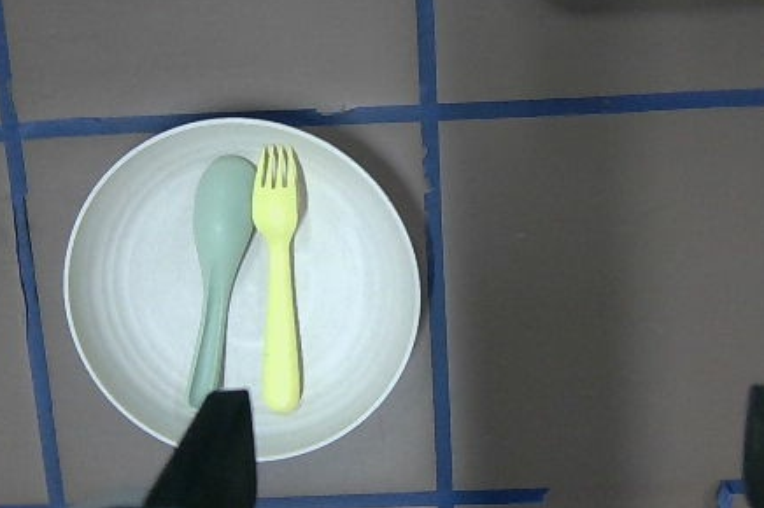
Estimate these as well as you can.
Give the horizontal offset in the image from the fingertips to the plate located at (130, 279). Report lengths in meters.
Best guess: 0.196 meters left.
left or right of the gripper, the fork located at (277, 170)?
The answer is left.
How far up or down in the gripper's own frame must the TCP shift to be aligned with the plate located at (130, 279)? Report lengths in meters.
Move the gripper 0.065 meters down.
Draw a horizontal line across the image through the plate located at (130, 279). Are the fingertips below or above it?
In the image, the fingertips are below the plate located at (130, 279).
